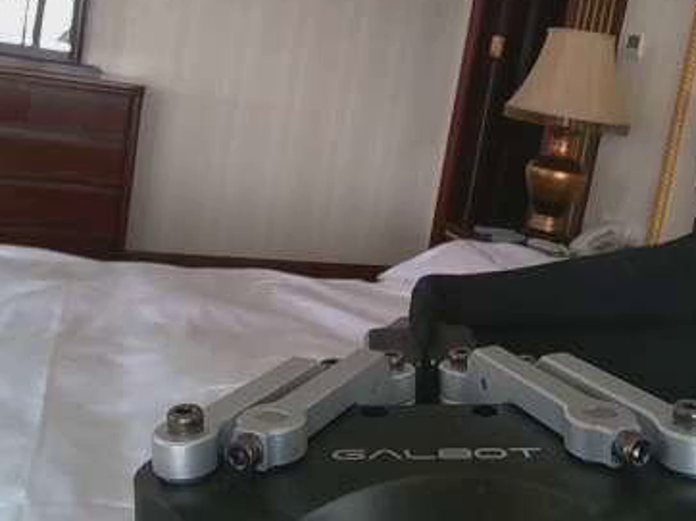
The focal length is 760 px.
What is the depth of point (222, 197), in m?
3.530
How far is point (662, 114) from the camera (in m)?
2.503
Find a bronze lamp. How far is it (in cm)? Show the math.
Position in the image: (568, 93)
Opposite edges: (527, 190), (607, 35)
Apparent size = √((607 - 527)² + (190 - 35)²) = 174 px
Real size ≈ 58.9 cm
Distance = focal length × real size / apparent size = 760 × 58.9 / 174 = 257.3 cm
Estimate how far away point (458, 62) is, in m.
3.846
